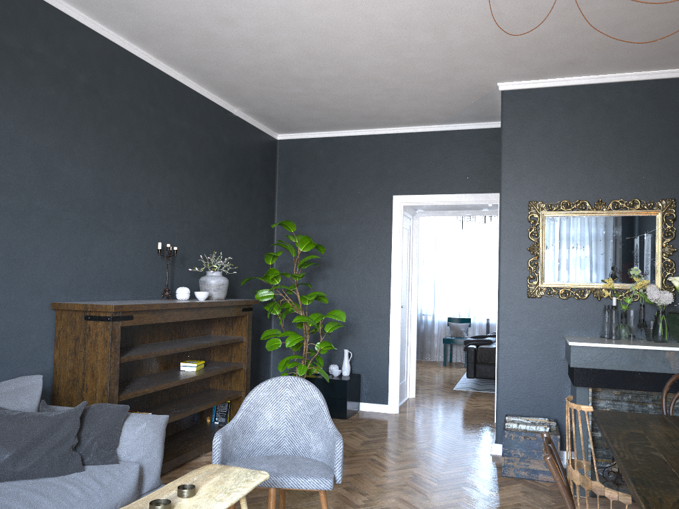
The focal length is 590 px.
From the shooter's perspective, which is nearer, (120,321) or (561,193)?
(120,321)

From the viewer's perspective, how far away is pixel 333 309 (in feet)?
20.9

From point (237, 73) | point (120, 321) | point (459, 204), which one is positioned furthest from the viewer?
point (459, 204)

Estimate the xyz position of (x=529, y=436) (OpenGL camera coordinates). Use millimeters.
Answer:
(1338, -1216, -4142)

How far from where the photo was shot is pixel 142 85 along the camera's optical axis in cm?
435

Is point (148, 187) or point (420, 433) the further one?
point (420, 433)

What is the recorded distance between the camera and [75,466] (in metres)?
2.71

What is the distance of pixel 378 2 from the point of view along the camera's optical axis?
3491 mm

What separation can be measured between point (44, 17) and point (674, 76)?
436 centimetres

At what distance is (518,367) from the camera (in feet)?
15.4

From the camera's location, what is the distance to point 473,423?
5729 mm

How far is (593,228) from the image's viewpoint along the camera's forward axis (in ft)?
14.9

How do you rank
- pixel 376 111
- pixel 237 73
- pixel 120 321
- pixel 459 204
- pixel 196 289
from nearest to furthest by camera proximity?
pixel 120 321 < pixel 237 73 < pixel 196 289 < pixel 376 111 < pixel 459 204

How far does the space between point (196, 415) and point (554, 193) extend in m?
3.49

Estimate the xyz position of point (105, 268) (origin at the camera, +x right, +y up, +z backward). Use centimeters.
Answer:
(-159, -3, -400)

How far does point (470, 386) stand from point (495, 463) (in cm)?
347

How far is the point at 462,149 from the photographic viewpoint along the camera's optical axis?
19.8ft

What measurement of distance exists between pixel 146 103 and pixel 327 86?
150 centimetres

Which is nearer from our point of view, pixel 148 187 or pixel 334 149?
pixel 148 187

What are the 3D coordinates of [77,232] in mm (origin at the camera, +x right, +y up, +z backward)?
(-1665, 201, -3743)

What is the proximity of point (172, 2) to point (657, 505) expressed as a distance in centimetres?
351

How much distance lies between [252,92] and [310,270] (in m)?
2.09

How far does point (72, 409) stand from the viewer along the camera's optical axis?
2801 millimetres
